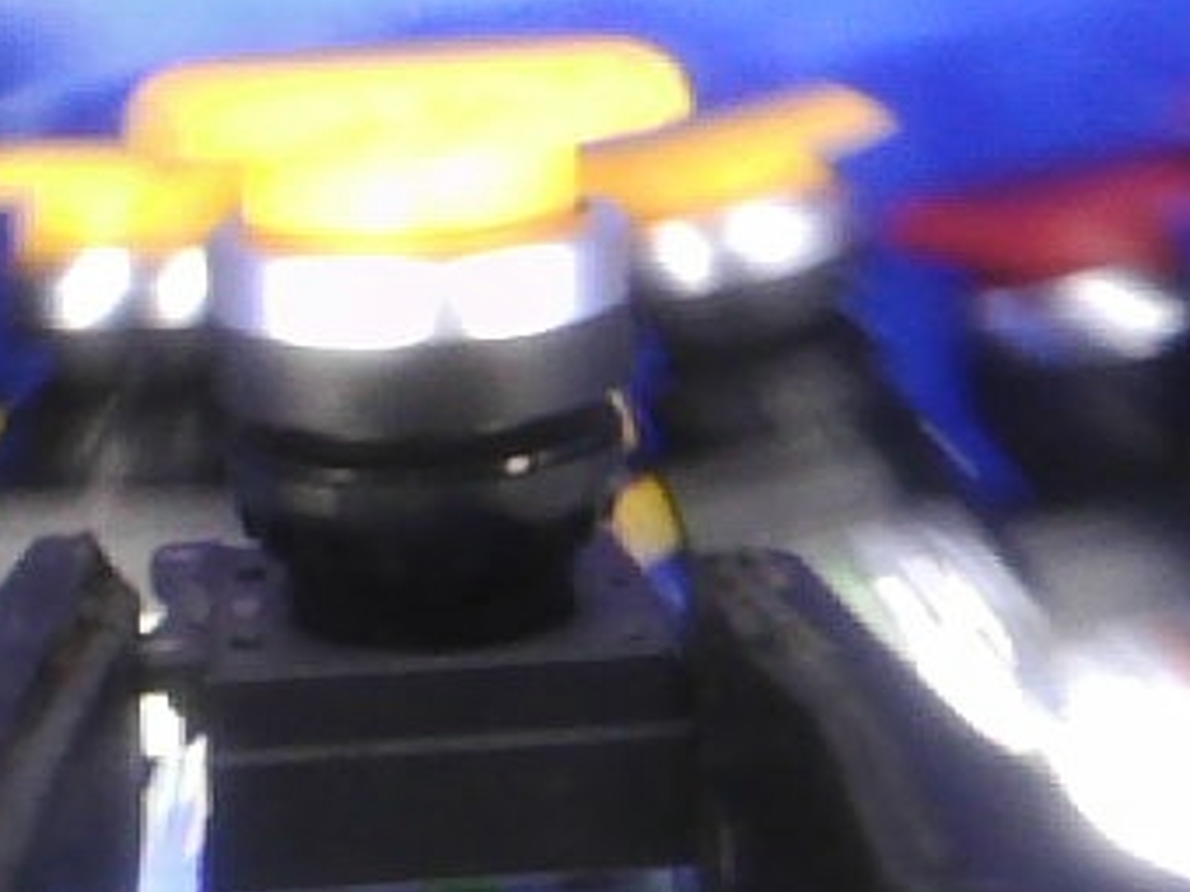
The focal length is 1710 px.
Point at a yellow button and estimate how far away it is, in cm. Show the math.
Pixel: (768, 145)
Opposite edges: (730, 111), (747, 197)
Apparent size = sqrt((747 - 730)^2 + (197 - 111)^2) = 88 px
Physical size: about 1.0 cm
Distance from the camera = focal length * physical size / apparent size = 1710 * 1.0 / 88 = 19.4 cm
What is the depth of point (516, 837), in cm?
10.8
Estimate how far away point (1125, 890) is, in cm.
7.4
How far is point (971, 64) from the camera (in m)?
0.228
